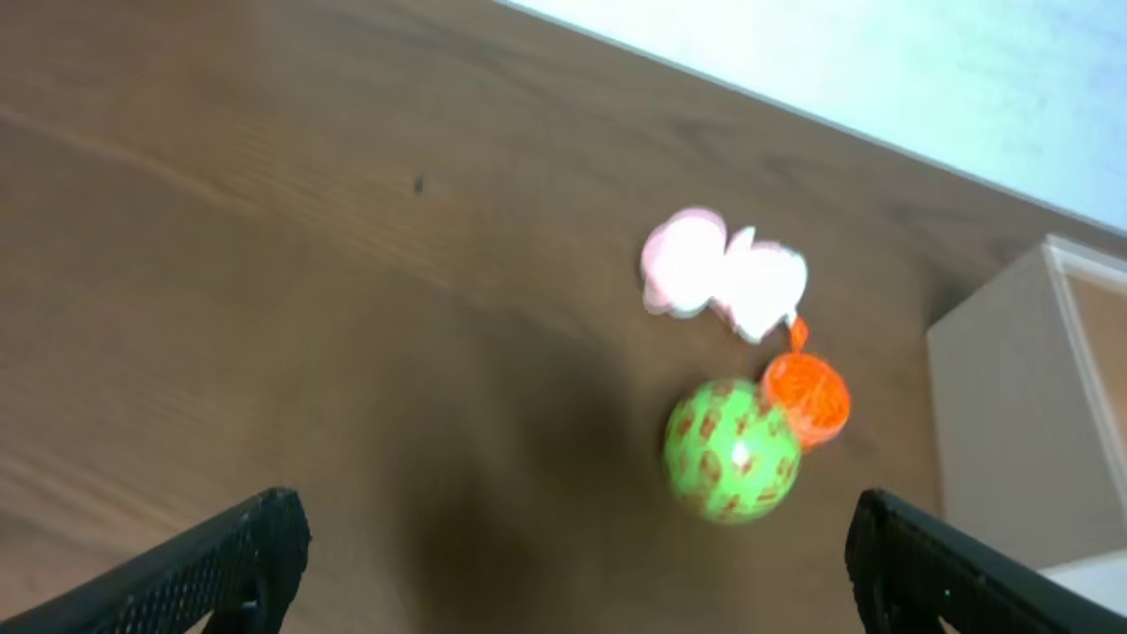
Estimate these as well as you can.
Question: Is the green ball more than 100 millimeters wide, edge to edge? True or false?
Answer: false

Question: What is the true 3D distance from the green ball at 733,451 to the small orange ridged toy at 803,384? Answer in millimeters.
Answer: approx. 99 millimeters

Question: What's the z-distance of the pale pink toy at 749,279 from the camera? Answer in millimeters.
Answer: approx. 354 millimeters

